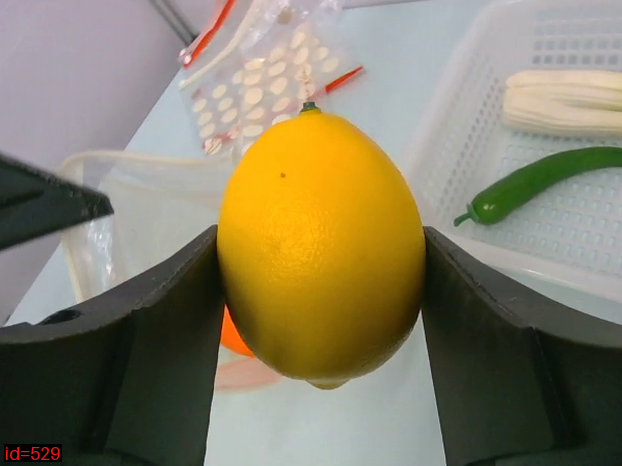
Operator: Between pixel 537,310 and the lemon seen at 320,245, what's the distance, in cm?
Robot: 4.9 centimetres or so.
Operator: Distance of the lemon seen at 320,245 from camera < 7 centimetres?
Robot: No
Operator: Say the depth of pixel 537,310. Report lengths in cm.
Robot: 7.2 centimetres or so.
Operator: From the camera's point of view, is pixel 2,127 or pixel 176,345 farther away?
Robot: Pixel 2,127 is further.
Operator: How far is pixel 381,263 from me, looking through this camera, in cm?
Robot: I'd say 10.4 centimetres.
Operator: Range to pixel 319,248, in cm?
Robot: Its depth is about 10.0 centimetres.
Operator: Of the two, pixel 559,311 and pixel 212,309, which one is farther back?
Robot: That's pixel 212,309.
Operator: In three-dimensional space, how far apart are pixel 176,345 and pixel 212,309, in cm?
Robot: About 2.6 centimetres, straight-line.
